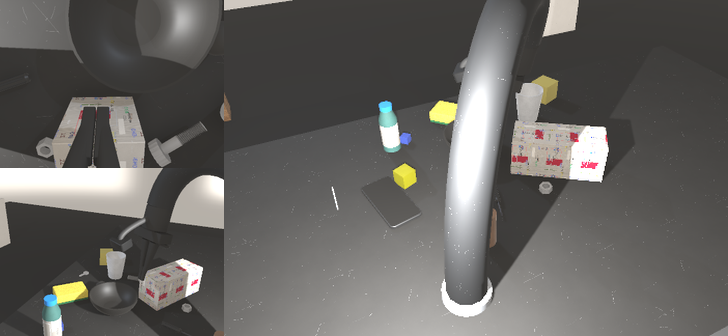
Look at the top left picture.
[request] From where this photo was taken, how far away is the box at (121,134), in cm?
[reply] 16.8
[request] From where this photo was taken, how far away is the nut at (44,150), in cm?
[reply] 27.3
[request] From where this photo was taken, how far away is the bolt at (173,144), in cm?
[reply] 24.8
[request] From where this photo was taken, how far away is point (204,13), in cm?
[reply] 17.1
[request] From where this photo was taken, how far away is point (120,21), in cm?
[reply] 20.2
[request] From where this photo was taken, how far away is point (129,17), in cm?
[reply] 20.0
